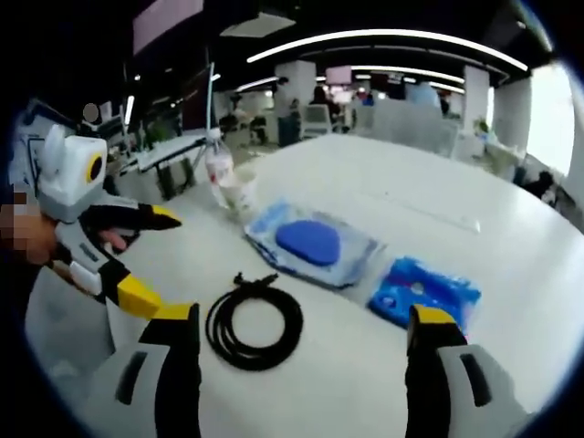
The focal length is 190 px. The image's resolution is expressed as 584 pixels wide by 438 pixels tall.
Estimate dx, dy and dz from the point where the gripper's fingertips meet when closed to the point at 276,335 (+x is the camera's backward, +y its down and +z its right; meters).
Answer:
(-0.059, 0.070, -0.038)

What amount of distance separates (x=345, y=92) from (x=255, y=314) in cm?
357.4

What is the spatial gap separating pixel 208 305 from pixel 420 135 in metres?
1.24

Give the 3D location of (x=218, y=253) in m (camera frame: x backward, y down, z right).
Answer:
(-0.302, 0.052, -0.138)

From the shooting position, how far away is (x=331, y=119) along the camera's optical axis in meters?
2.55

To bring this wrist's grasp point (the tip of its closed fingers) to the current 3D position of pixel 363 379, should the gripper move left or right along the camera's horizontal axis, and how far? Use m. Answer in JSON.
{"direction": "right", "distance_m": 0.051}

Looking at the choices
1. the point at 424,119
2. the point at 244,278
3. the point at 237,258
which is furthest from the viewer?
the point at 424,119

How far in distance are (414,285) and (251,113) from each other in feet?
15.83

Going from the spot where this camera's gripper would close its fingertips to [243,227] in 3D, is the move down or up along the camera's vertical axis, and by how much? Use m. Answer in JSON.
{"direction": "up", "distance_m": 0.045}

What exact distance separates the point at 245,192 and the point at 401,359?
0.34 metres

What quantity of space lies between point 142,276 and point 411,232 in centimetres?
49.7

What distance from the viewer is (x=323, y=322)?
0.646ft

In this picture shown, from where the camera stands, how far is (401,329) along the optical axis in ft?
0.57

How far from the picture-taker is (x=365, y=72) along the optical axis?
12.792 ft

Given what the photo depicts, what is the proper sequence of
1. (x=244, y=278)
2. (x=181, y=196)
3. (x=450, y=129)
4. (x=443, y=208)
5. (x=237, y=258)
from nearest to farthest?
(x=244, y=278)
(x=237, y=258)
(x=443, y=208)
(x=181, y=196)
(x=450, y=129)

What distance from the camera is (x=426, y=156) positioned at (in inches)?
26.49

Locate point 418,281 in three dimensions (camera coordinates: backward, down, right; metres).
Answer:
(-0.196, 0.072, 0.143)

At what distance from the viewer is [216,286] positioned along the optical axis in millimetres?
246

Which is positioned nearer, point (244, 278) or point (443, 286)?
point (443, 286)

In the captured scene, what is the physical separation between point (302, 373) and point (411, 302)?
0.472 ft

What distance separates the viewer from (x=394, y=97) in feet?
7.71

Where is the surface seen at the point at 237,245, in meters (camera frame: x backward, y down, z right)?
(-0.317, 0.039, -0.107)

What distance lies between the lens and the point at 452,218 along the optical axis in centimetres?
32.3

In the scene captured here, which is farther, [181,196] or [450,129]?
[450,129]

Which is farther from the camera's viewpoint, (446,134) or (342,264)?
(446,134)

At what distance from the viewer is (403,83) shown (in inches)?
84.45

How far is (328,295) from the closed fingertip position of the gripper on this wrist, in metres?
0.11
